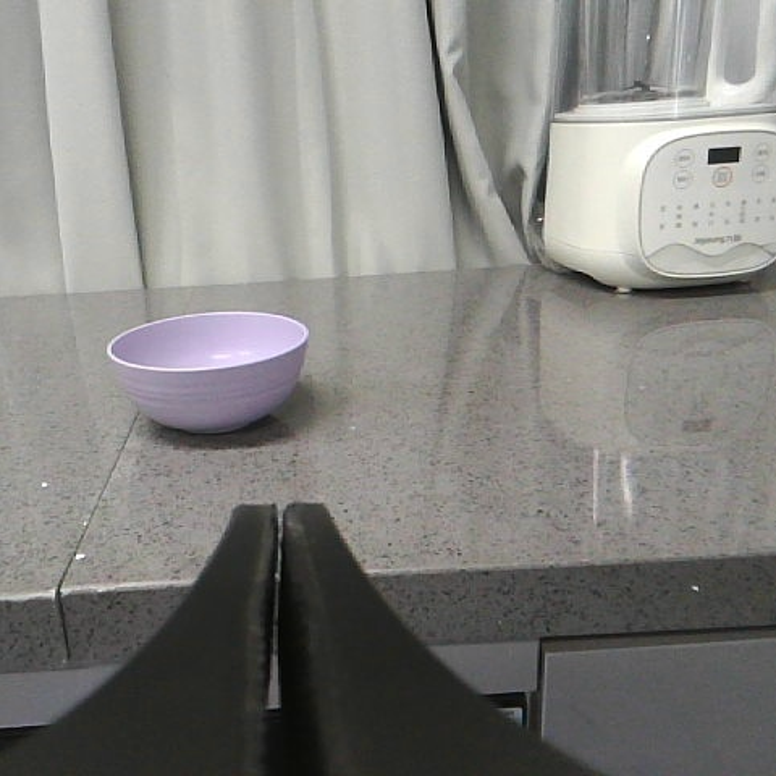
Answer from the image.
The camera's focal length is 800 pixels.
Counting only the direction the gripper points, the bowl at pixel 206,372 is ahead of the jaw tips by 34.1 cm.
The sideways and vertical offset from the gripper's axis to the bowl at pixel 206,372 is 4.1 cm to the left and 10.6 cm down.
